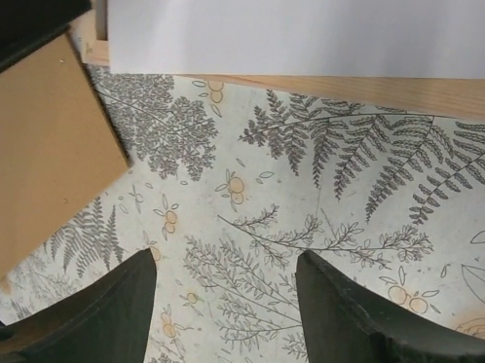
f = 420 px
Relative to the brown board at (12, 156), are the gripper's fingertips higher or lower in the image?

lower

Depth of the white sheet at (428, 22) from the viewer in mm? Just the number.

172

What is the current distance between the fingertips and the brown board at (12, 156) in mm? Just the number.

310

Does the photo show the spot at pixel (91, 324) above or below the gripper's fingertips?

below

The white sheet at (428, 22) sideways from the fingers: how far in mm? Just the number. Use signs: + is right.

83

